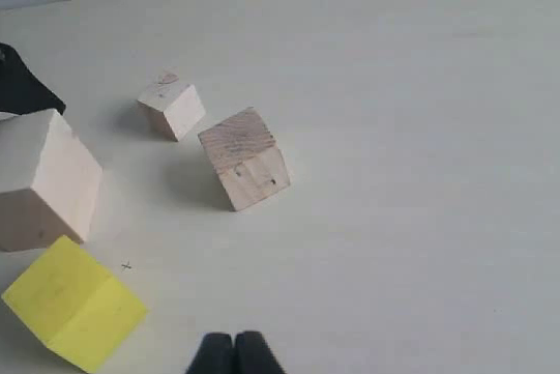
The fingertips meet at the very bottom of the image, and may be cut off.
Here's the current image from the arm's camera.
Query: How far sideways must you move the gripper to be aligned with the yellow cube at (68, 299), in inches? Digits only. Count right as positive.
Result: -4.0
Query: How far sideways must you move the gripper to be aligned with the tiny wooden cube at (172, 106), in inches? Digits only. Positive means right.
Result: -1.8
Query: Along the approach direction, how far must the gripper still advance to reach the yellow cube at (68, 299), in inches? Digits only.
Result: 7.6
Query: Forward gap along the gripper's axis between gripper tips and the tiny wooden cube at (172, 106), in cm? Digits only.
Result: 35.6
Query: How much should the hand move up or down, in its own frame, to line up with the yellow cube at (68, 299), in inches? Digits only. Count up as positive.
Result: -3.3
